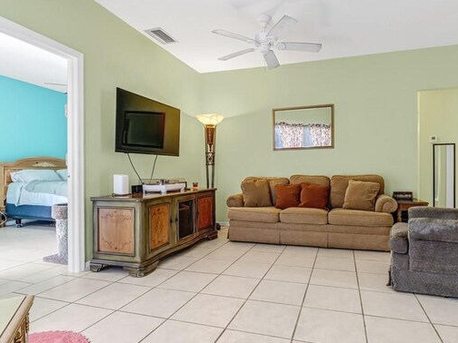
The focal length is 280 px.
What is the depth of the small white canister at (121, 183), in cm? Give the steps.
Endpoints: (121, 174), (121, 195)
Real span ≈ 23.1 cm
Apparent span = 195 - 174 = 21 px
Distance = focal length × real span / apparent span = 280 × 23.1 / 21 = 308.0 cm
